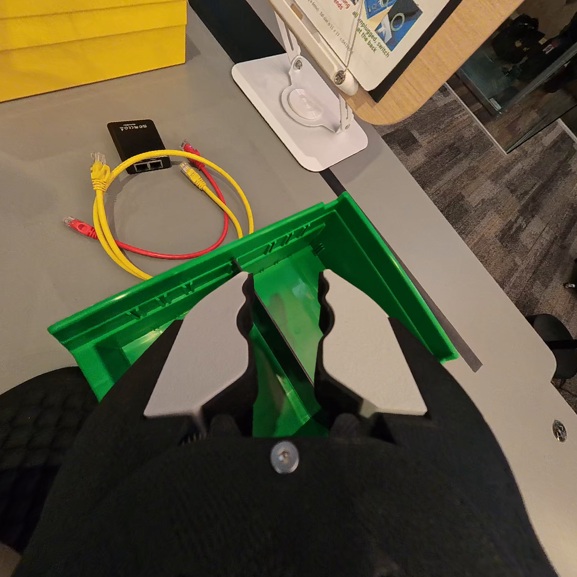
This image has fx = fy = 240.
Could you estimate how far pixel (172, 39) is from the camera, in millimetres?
Maybe 334 millimetres.
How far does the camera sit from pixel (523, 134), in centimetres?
I'd estimate 219.8 centimetres.
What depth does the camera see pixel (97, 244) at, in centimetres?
27.1 centimetres.
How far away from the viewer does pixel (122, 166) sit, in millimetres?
It's 278 millimetres away.
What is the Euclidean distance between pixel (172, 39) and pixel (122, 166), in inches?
Just about 8.4 inches.
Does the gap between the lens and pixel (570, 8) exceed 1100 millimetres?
yes
